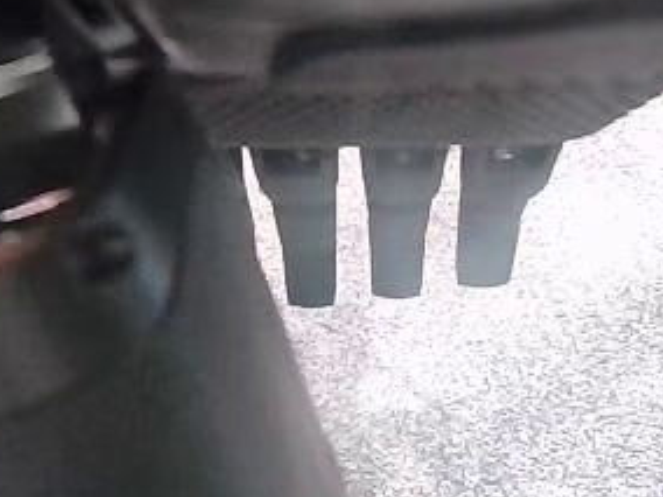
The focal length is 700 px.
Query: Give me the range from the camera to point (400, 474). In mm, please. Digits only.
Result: 587
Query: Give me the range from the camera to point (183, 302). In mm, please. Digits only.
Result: 68
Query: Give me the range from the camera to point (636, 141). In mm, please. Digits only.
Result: 658
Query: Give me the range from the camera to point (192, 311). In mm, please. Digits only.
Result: 69
